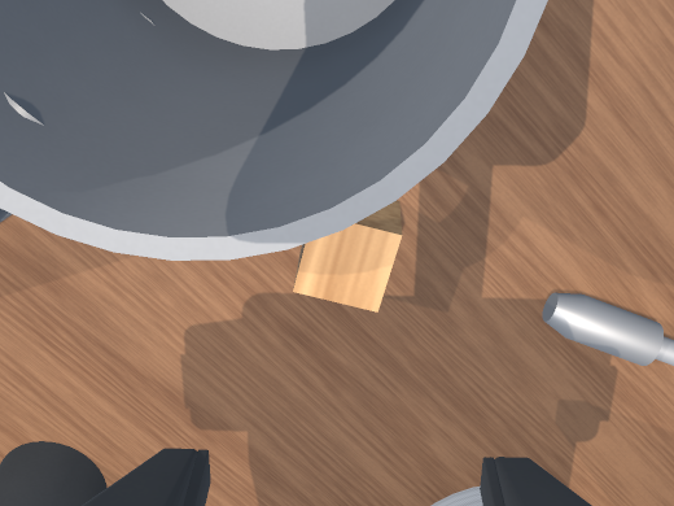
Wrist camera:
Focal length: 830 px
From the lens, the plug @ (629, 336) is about 21.1 centimetres away.
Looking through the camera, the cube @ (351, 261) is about 19.5 centimetres away.
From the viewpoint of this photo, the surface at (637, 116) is 19.9 centimetres away.
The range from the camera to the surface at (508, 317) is 22.4 centimetres.
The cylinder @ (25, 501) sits 22.5 centimetres from the camera.
